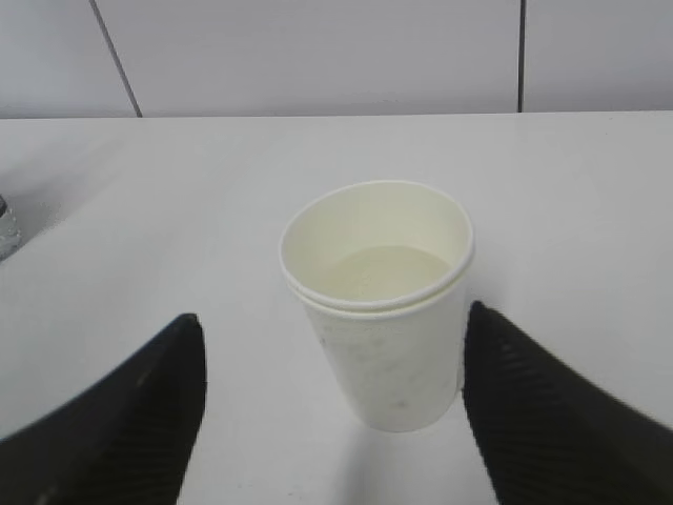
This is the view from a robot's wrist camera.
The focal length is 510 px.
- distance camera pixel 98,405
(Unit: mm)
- It's about 80mm away.
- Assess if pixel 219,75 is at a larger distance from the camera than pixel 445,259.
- yes
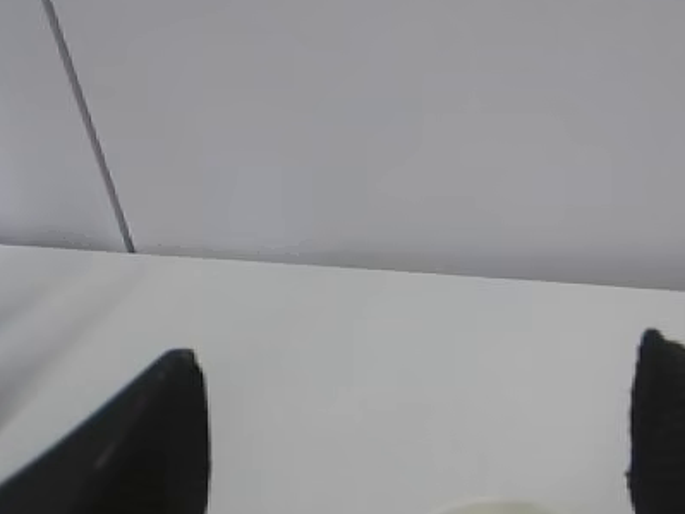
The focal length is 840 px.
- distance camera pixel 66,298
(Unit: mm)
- It's about 608mm away.
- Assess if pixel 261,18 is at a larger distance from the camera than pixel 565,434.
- yes
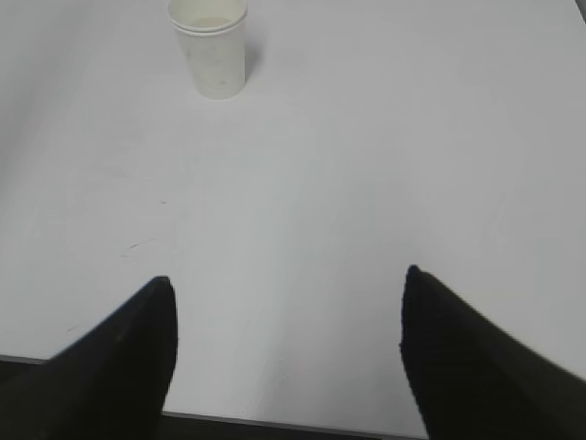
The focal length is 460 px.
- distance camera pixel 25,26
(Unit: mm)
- It's about 537mm away.
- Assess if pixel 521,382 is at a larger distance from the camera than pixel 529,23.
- no
